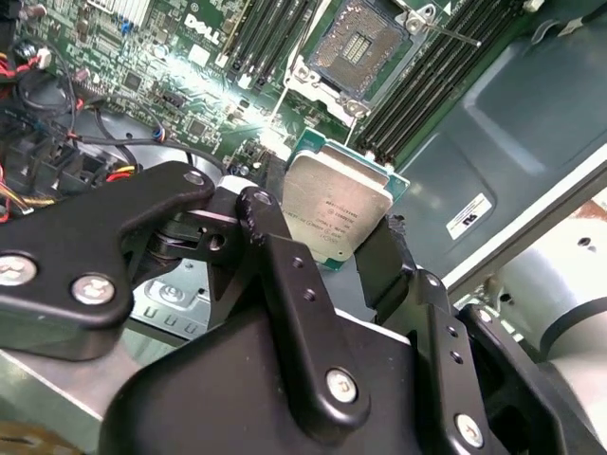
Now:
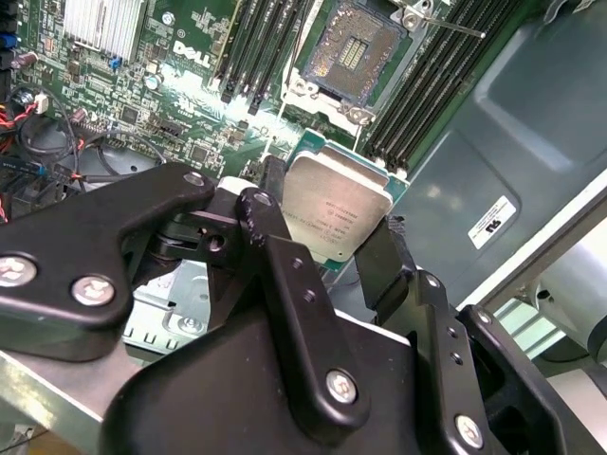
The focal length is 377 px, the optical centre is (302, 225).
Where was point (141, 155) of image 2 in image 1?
[139, 123]
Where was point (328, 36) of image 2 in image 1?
[335, 29]
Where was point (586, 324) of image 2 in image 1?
[540, 326]
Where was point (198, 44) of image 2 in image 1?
[210, 19]
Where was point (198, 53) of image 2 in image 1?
[209, 29]
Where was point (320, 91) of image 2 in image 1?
[321, 80]
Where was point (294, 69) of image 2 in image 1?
[299, 56]
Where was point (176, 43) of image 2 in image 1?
[189, 16]
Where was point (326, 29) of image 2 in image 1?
[334, 22]
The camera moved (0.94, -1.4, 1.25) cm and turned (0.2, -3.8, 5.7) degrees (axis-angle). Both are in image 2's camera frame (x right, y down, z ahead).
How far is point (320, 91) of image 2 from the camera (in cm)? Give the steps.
In image 1: (321, 80)
Lens distortion: small
Without the rotation = (321, 80) rotated by (-0.2, 3.8, -5.7) degrees = (332, 78)
Parallax in y = 78 − 91 = -13 px
Pixels from centre = 78 − 225 = -147 px
Depth = (focal length × move down − pixels from centre × move ahead) ÷ parallax = (377 × (-1.4) − (-147) × 1.25) ÷ (-13) = (-527.8 − (-183.75)) ÷ (-13) = -344.05 ÷ (-13) = 26.5 cm
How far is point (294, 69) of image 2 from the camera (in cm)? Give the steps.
In image 1: (299, 56)
Lens distortion: small
Without the rotation = (299, 56) rotated by (-0.2, 3.8, -5.7) degrees = (307, 57)
Parallax in x = 307 − 294 = 13 px
Pixels from centre = 307 − 302 = 5 px
Depth = (focal length × move right − pixels from centre × move ahead) ÷ parallax = (377 × 0.94 − 5 × 1.25) ÷ 13 = (354.38 − 6.25) ÷ 13 = 348.13 ÷ 13 = 26.8 cm
